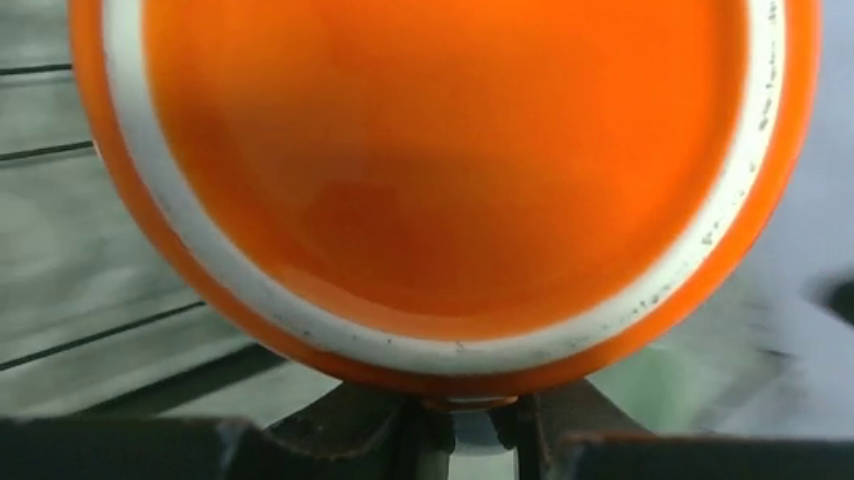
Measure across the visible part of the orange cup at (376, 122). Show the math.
Actual span: about 9.8 cm
Opposite edges: (91, 122), (804, 122)
Apparent span = 804 - 91 = 713 px
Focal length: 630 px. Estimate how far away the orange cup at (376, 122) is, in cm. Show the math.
Distance from the camera = focal length * actual span / apparent span = 630 * 9.8 / 713 = 8.7 cm
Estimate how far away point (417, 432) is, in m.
0.08
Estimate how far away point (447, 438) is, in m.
0.11
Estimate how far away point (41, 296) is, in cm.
30.6
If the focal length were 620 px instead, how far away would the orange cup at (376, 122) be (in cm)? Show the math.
Distance from the camera = focal length * actual span / apparent span = 620 * 9.8 / 713 = 8.5 cm
